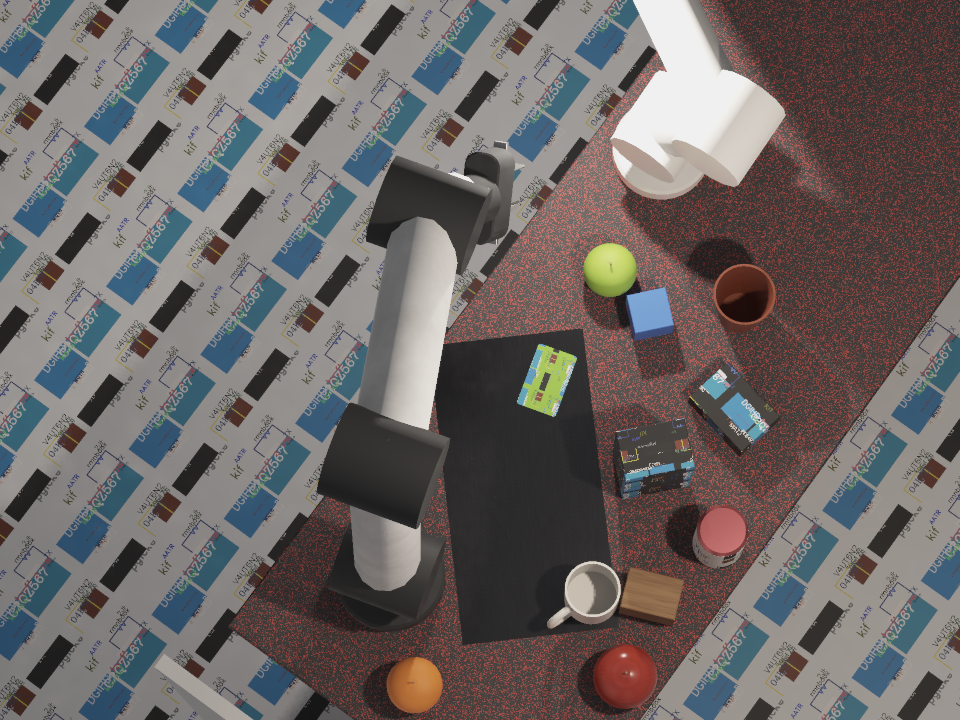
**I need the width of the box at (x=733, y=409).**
0.10 m

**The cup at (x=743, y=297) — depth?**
4.71 m

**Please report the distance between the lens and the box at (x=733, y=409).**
4.65 m

